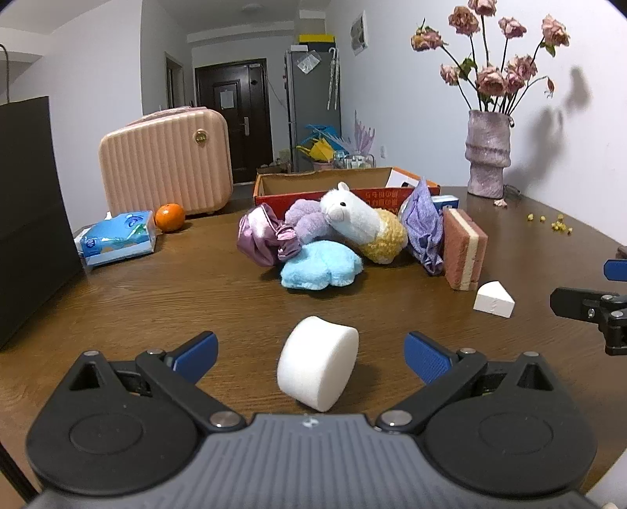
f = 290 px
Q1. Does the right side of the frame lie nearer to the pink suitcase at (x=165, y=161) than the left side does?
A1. No.

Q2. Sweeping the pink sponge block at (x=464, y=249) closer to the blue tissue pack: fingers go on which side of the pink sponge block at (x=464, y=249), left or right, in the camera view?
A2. Right.

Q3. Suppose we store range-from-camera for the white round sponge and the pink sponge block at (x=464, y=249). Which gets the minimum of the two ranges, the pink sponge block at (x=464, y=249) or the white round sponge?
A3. The white round sponge.

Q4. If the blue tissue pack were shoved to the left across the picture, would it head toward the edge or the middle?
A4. The edge.

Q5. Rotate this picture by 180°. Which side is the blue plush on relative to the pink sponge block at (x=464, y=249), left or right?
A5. Right.

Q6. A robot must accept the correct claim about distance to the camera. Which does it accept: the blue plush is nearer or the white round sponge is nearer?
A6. The white round sponge is nearer.

